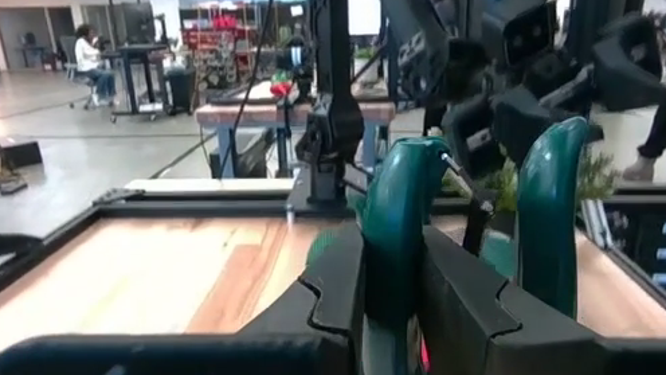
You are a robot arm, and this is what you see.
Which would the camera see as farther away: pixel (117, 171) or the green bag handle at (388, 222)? pixel (117, 171)
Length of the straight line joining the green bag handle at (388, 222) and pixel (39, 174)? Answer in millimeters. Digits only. 4479
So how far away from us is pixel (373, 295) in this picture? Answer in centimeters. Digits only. 9.6
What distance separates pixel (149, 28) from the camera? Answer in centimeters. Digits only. 495.1
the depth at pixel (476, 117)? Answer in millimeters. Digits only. 350
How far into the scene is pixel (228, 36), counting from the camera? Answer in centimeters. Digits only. 492.9
